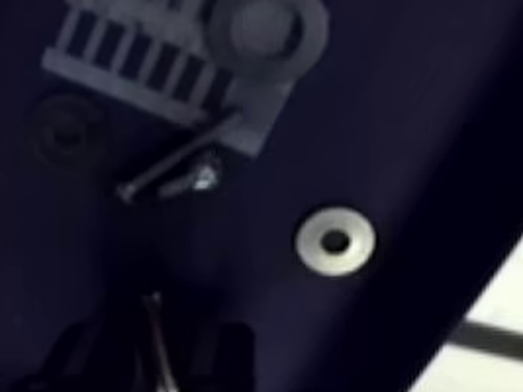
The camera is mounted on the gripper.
Query: Width across the washer seen at column 335, row 234, please. Tell me briefly.
Result: About 0.7 inches, judging by the image.
Query: distance from camera to the washer seen at column 335, row 234? Tell me briefly.
Result: 6.7 inches, roughly.
